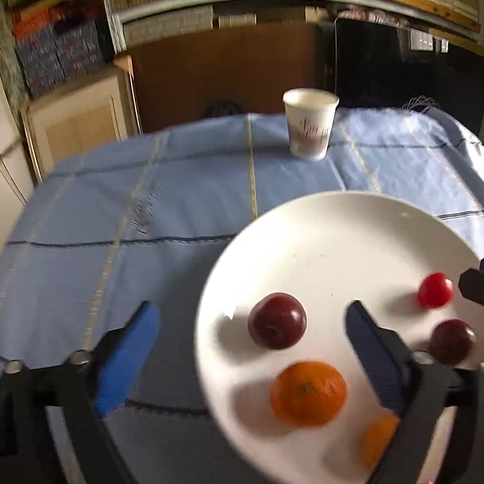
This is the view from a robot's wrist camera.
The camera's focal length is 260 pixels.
**Is the paper cup or the dark maroon round plum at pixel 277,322 bigger in real life?
A) the paper cup
B) the dark maroon round plum**
A)

**compared to the plate at pixel 329,249, is the dark maroon round plum closer to or farther from the camera?
A) closer
B) farther**
A)

**To be at the paper cup, must the dark maroon round plum go farther from the camera or closer to it?
A) farther
B) closer**
A)

**Within the camera frame, is the plate at pixel 329,249 situated up or down from the paper cup?
A) down
B) up**
A)

